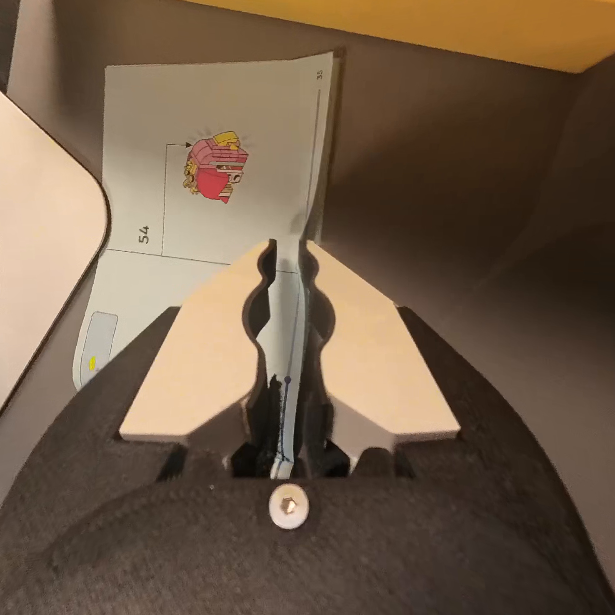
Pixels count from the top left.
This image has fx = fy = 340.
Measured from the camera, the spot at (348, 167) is 15 centimetres away.
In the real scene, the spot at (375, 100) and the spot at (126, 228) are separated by 14 centimetres, point to point.
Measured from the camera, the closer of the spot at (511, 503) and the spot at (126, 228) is the spot at (511, 503).
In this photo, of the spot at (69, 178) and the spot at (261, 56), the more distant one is the spot at (69, 178).
